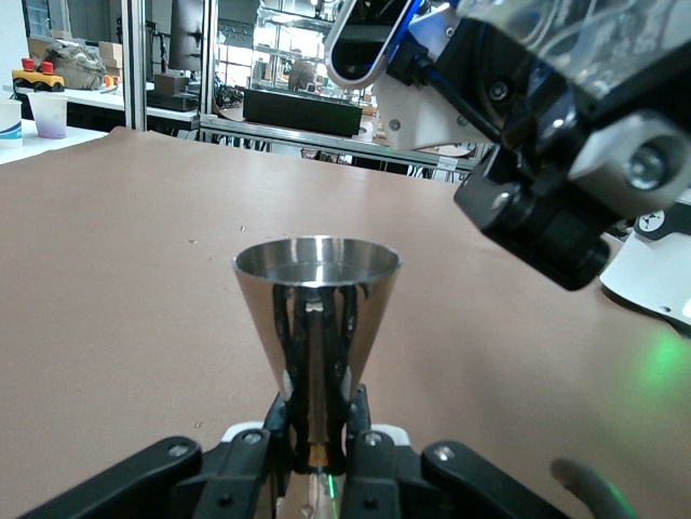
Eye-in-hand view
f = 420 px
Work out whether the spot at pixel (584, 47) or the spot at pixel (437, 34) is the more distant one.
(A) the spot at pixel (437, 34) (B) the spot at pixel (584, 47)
(A)

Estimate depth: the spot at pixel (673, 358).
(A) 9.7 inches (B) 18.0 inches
(B)

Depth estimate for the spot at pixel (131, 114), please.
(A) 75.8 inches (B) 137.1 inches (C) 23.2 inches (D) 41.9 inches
(D)

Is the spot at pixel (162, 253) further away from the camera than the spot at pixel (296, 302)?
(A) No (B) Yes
(B)

